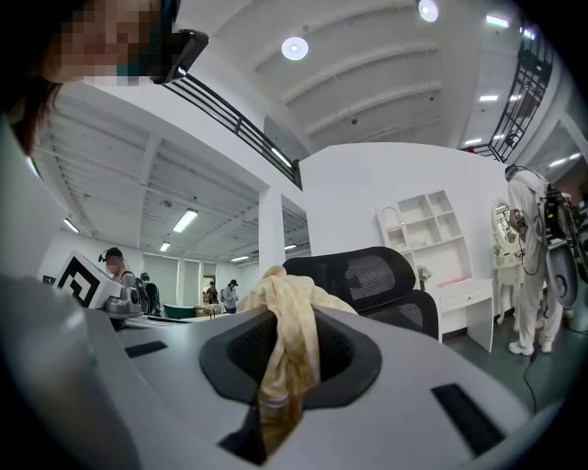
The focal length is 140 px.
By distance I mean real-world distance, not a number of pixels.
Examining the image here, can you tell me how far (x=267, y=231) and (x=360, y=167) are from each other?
1903 millimetres

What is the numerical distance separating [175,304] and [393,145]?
810.4 centimetres

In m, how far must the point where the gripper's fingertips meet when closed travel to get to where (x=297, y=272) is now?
0.237

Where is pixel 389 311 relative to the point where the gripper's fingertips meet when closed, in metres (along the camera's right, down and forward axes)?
(0.256, 0.149, 0.190)

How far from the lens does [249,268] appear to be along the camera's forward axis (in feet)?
16.494

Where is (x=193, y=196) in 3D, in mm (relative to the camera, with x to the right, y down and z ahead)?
(-1748, -666, 2044)

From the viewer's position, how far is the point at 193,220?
2.782 metres

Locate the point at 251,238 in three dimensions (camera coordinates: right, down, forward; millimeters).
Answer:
(-1323, 89, 4133)

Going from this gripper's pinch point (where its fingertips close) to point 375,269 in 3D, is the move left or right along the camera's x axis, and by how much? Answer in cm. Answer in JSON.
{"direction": "right", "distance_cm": 22.2}

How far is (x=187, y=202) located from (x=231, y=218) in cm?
103.9

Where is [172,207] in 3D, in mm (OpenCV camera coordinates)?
(-2400, -540, 2177)

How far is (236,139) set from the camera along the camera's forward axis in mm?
1398

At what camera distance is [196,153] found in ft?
3.660

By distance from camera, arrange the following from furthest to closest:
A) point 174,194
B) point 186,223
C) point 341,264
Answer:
point 186,223 → point 174,194 → point 341,264

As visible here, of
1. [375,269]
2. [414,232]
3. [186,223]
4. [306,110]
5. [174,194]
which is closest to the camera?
[375,269]

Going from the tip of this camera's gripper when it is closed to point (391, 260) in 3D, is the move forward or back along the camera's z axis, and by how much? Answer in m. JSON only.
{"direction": "forward", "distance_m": 0.212}

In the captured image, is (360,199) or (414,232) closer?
(414,232)

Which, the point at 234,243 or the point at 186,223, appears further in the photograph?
the point at 234,243

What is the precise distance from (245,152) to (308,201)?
4.685 feet

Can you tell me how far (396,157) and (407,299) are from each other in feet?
8.122

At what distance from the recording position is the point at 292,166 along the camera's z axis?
305.4cm

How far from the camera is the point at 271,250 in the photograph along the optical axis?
154.7 cm

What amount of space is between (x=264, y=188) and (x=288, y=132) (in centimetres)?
265.6

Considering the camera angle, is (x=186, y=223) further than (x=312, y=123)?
No

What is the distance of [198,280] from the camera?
16.515 ft

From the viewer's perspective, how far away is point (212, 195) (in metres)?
2.114

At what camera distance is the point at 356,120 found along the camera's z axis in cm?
362.9
